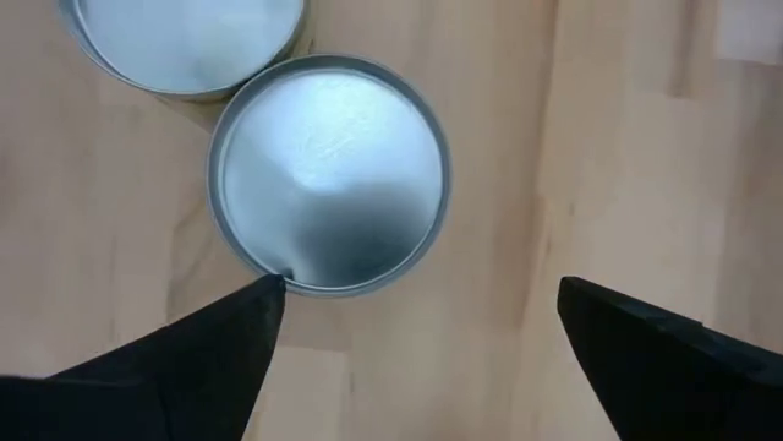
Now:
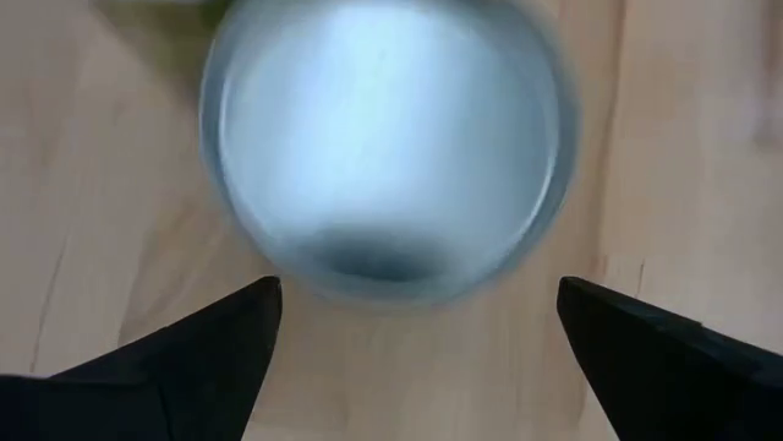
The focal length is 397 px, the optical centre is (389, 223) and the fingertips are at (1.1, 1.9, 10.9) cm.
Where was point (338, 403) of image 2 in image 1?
[343, 334]
